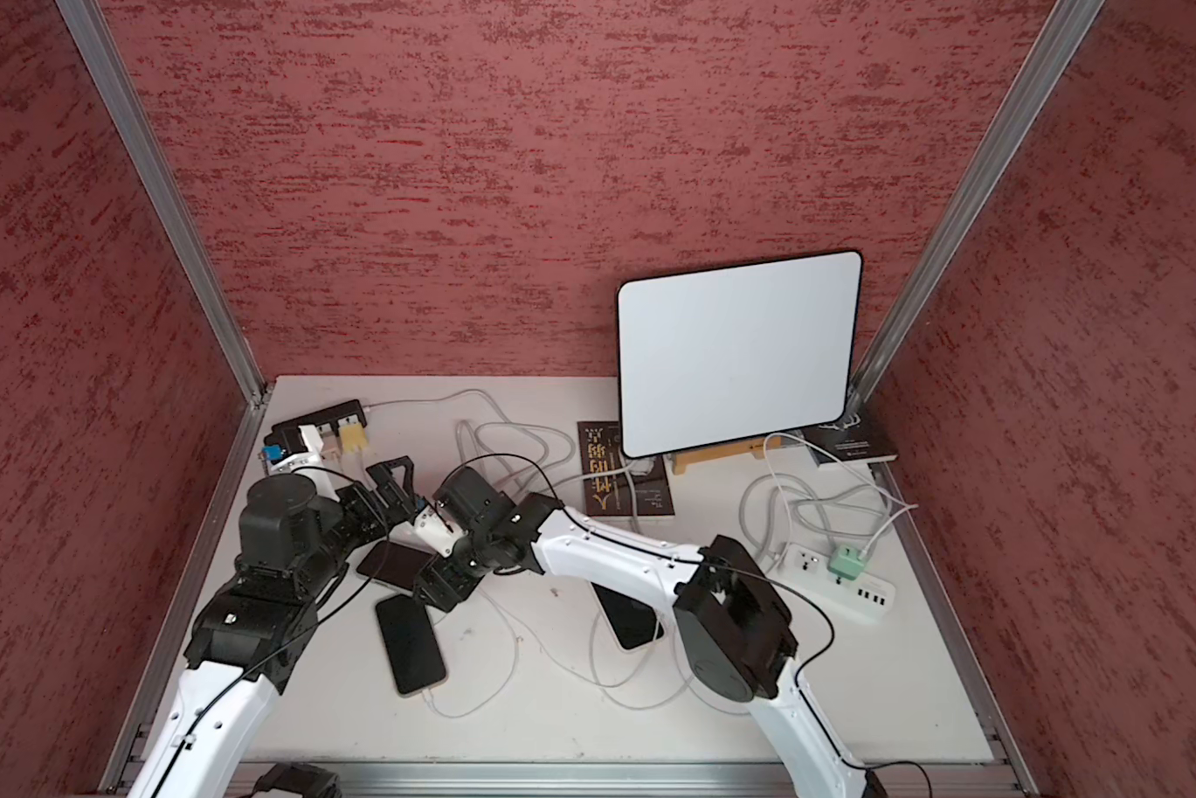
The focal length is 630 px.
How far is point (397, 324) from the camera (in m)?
1.154
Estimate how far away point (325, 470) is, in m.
0.593
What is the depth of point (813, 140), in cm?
90.2
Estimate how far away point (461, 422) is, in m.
1.150
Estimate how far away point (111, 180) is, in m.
0.850
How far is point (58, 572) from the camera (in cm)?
75.3
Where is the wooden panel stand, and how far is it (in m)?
(680, 463), 1.082 m
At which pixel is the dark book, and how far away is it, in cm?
(618, 484), 107.7 cm
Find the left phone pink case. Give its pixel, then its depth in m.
(404, 618), 0.929 m
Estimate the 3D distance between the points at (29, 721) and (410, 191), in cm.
83.0
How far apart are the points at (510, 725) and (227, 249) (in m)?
0.865
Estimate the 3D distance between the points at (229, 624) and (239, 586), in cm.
4.9
